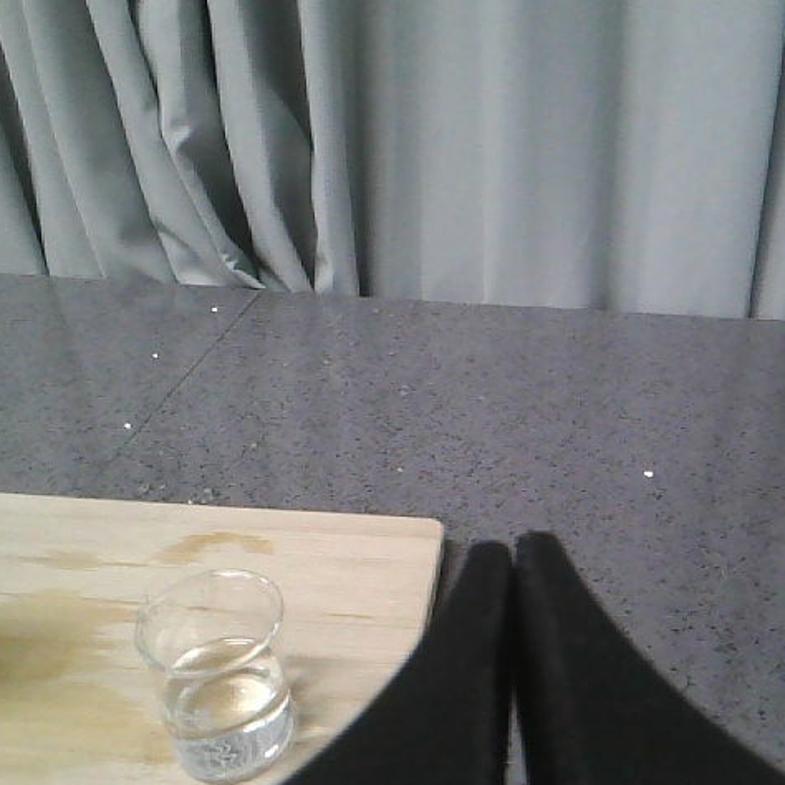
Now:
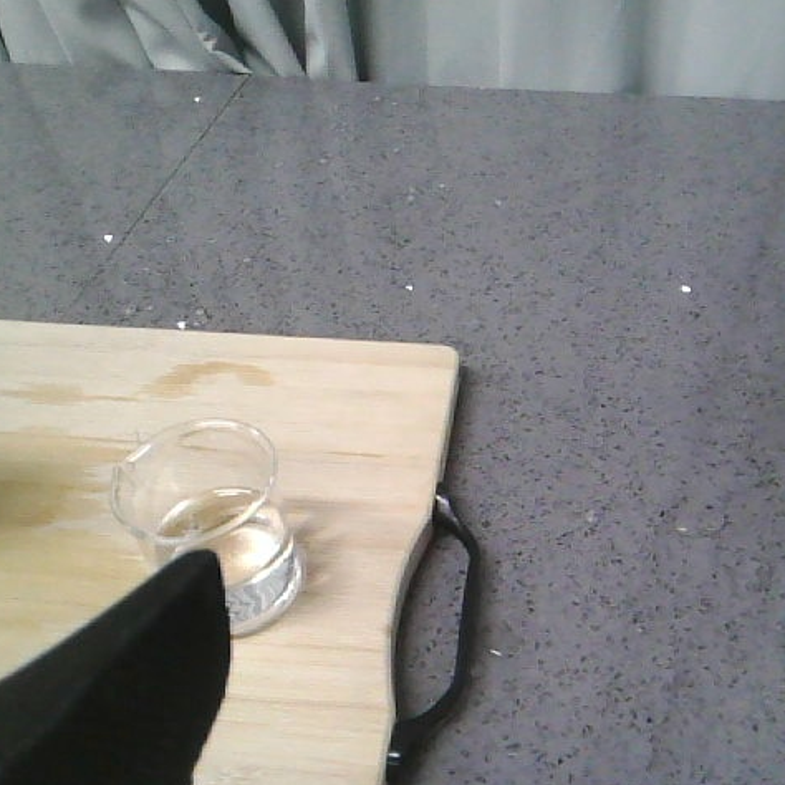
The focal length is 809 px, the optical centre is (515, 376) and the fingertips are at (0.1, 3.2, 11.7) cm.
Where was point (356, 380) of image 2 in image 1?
[350, 549]
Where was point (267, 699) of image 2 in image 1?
out of view
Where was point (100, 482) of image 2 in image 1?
[109, 640]
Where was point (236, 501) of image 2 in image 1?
[241, 648]
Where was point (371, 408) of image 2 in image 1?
[363, 573]
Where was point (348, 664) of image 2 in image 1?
out of view
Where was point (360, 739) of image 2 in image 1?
out of view
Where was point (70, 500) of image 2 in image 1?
[80, 656]
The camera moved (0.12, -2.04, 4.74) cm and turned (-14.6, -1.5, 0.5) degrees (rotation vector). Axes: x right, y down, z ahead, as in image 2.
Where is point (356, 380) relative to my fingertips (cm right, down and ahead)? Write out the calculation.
In image 1: (350, 549)
Lens distortion: small
With the camera's turn undone = (350, 549) rotated by (14.6, 1.5, -0.5) degrees = (376, 341)
Shift in y = 341 - 380 = -39 px
Pixels from centre = 341 - 376 = -35 px
Depth = (focal length * move down - pixels from centre * move ahead) / shift = (809 * (-2.04) - (-35) * 4.74) / (-39) = (-1650.36 - (-165.9)) / (-39) = -1484.46 / (-39) = 38.1 cm
Right of the camera = (x - centre x) * depth / focal length = (356 - 515) * 38.1 / 809 = -7.5 cm
Down from the camera = (y - centre y) * depth / focal length = (380 - 376) * 38.1 / 809 = 0.2 cm
From the fingertips = (right, down, depth) - fingertips = (-7.5, 0.2, 38.1) - (0.1, 3.2, 11.7) = (-7.6, -3.0, 26.4) cm
Is that point where the fingertips would close? no
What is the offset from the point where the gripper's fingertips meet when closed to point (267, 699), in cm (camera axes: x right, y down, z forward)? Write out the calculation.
In image 1: out of view, so can't triangulate
Depth ≈ 26.1 cm
Right of the camera ≈ -7.9 cm
Down from the camera ≈ 10.3 cm
From the fingertips = (right, down, depth) - fingertips = (-7.9, 10.3, 26.1) - (0.1, 3.2, 11.7) = (-8.0, 7.1, 14.4) cm
Is that point where the fingertips would close? no
